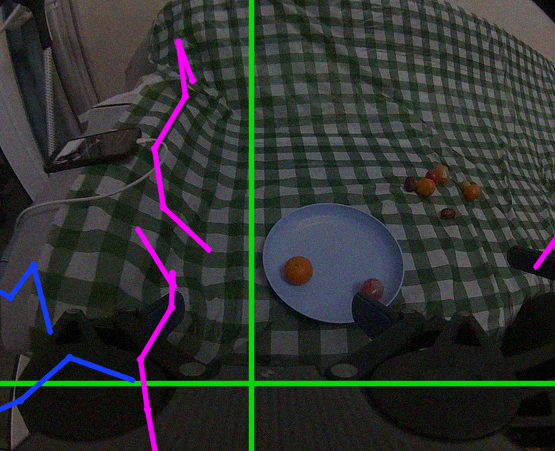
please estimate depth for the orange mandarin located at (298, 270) 12.8 in
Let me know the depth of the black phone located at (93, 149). 11.6 in
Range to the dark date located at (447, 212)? 15.6 in
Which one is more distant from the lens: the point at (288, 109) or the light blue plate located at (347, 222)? The point at (288, 109)
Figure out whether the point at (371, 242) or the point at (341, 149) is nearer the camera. The point at (371, 242)
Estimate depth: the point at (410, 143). 21.7 in
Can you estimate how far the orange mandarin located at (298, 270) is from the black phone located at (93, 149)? 13.3 in
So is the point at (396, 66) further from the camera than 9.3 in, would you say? Yes
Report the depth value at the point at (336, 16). 18.8 in
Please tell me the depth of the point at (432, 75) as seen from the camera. 21.2 in
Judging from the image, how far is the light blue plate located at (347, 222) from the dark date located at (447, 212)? 8.3 in
